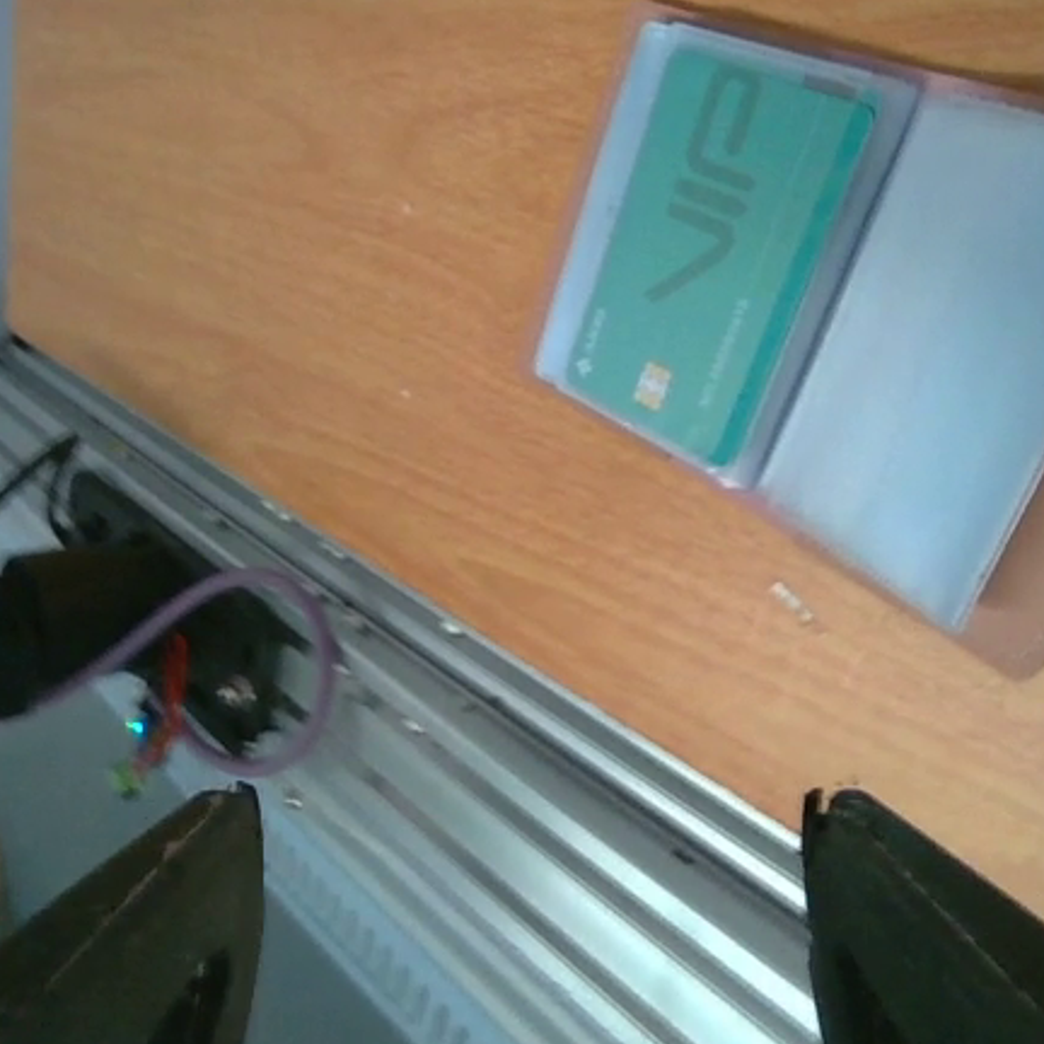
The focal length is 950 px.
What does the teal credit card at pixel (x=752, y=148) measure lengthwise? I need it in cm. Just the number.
9

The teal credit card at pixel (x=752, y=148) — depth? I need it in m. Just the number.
0.21

